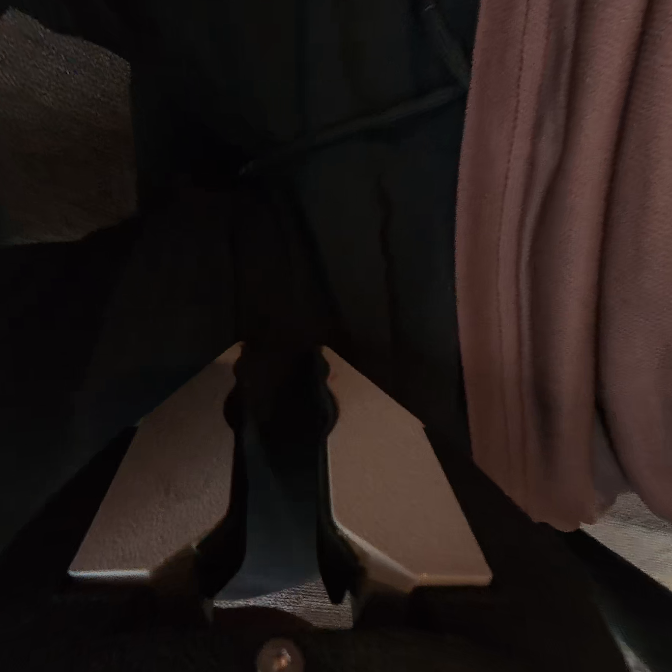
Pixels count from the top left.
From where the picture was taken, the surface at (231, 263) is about 151 millimeters away.
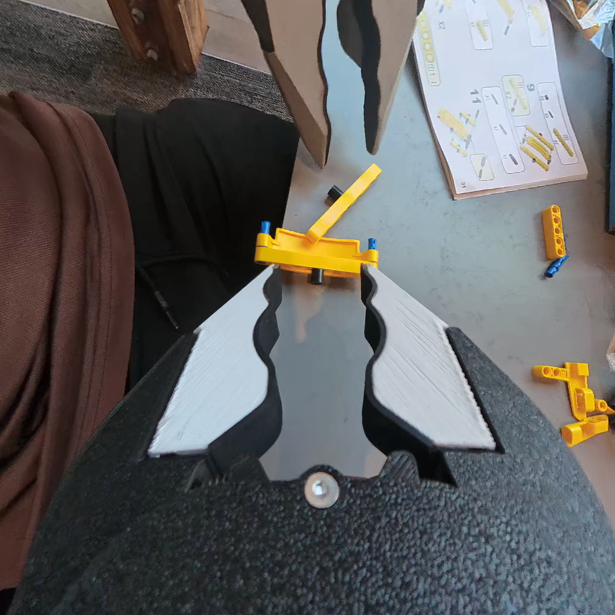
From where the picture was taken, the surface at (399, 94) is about 211 millimeters away.
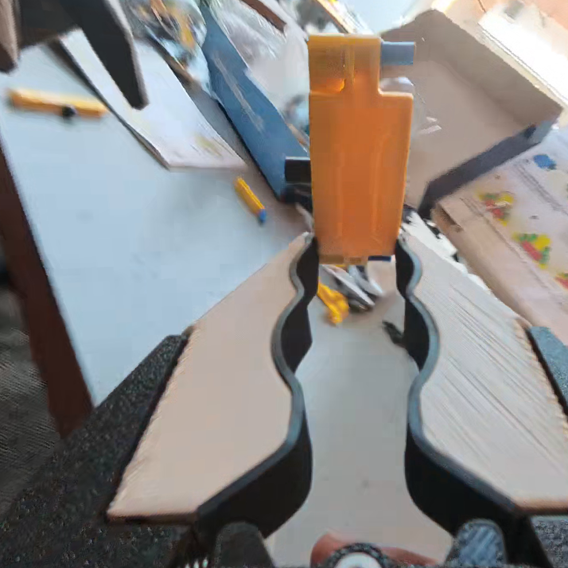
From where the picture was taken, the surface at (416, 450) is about 69 millimeters away.
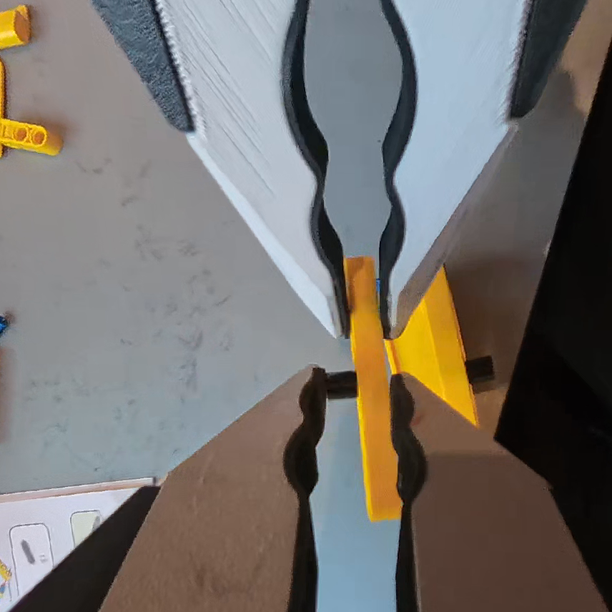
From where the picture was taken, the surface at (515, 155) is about 187 millimeters away.
